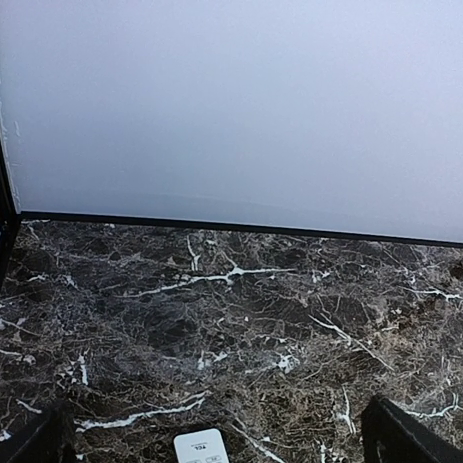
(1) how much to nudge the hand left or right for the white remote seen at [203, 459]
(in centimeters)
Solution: left: 1.2 centimeters
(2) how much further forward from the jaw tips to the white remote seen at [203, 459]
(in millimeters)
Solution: 138 millimeters
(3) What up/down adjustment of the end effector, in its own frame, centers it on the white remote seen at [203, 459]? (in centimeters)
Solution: down: 26.4 centimeters
